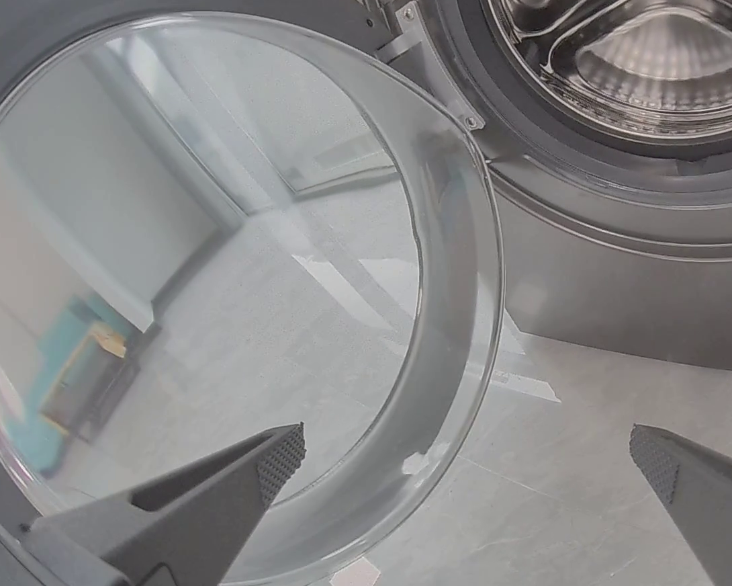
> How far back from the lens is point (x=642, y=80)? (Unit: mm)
about 305 mm
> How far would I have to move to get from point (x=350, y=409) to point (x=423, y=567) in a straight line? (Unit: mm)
about 384 mm
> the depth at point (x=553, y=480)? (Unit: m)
about 0.402 m
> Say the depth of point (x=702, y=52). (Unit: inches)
about 9.4 in
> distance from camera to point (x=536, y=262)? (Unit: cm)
about 38.5 cm
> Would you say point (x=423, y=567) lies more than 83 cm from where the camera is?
no
